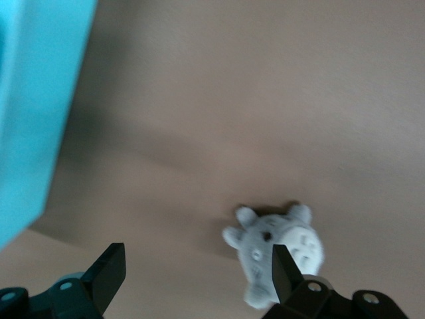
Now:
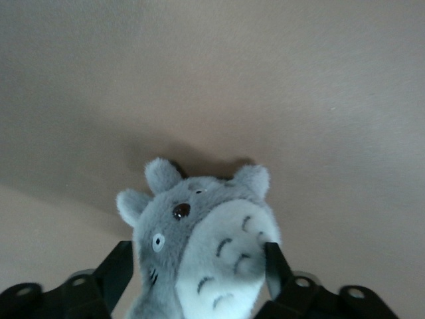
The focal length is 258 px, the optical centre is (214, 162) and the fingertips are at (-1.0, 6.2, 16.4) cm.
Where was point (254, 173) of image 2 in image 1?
[300, 209]
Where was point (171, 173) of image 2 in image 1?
[253, 214]
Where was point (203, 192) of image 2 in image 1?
[275, 224]
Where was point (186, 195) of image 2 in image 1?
[266, 227]
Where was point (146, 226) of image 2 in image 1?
[247, 247]
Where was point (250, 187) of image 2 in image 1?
[300, 218]
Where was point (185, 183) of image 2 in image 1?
[262, 220]
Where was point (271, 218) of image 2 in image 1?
[315, 235]
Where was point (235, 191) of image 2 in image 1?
[293, 222]
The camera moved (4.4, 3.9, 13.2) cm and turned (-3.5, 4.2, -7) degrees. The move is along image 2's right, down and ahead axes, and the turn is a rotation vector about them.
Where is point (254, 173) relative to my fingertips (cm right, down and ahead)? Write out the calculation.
Match in image 1: (300, 209)
Lens distortion: small
Corrected for the turn = (300, 209) rotated by (3.5, -4.2, 7) degrees = (274, 201)
Parallax in y = 201 - 173 = 28 px
Pixels from centre = 201 - 162 = 39 px
Depth = (focal length × move down - pixels from centre × move ahead) / parallax = (258 × 3.9 - 39 × 13.2) / 28 = (1006.2 - 514.8) / 28 = 491.4 / 28 = 17.6 cm
Right of the camera = (x - centre x) × depth / focal length = (254 - 214) × 17.6 / 258 = 2.7 cm
Down from the camera = (y - centre y) × depth / focal length = (173 - 162) × 17.6 / 258 = 0.8 cm
Offset = (right, down, depth) - fingertips = (2.7, 0.8, 17.6) - (-1.0, 6.2, 16.4) = (3.7, -5.4, 1.2) cm
Between the fingers? no
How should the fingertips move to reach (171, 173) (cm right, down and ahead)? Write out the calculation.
Match in image 1: (253, 214)
Lens distortion: small
Corrected for the turn = (253, 214) rotated by (3.5, -4.2, 7) degrees = (228, 201)
Parallax in x = 228 - 171 = 57 px
Pixels from centre = 228 - 214 = 14 px
Depth = (focal length × move right - pixels from centre × move ahead) / parallax = (258 × 4.4 - 14 × 13.2) / 57 = (1135.2 - 184.8) / 57 = 950.4 / 57 = 16.7 cm
Right of the camera = (x - centre x) × depth / focal length = (171 - 214) × 16.7 / 258 = -2.8 cm
Down from the camera = (y - centre y) × depth / focal length = (173 - 162) × 16.7 / 258 = 0.7 cm
Offset = (right, down, depth) - fingertips = (-2.8, 0.7, 16.7) - (-1.0, 6.2, 16.4) = (-1.8, -5.5, 0.3) cm
Between the fingers? no
